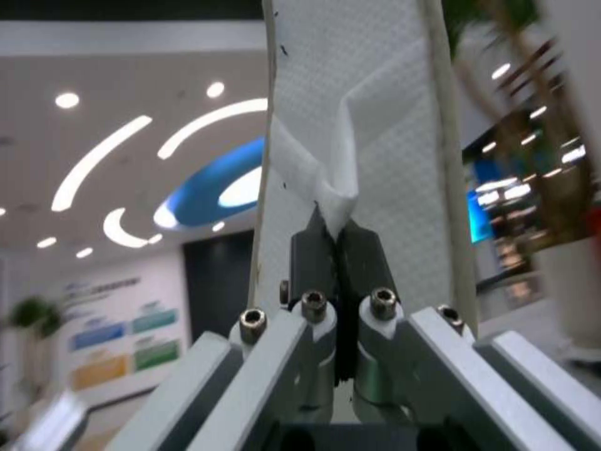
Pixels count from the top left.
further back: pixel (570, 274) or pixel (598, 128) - Pixel (570, 274).
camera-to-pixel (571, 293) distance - 1.4 metres.
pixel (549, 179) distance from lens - 1.6 metres.
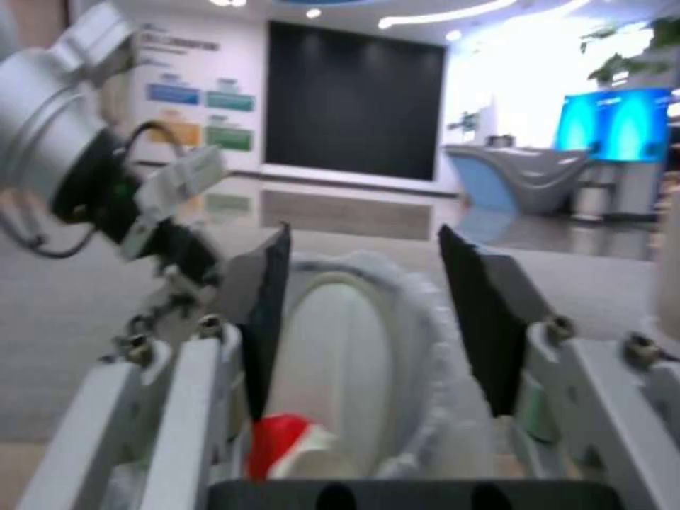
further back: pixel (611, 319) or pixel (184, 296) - Pixel (611, 319).
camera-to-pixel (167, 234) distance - 0.3 metres.
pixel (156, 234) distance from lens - 0.3 metres.
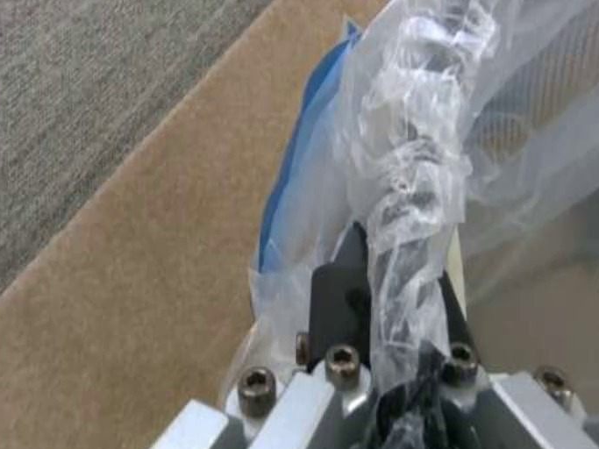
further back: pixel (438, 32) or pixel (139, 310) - Pixel (139, 310).
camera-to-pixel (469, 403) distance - 0.1 metres.
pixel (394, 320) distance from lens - 0.1 metres.
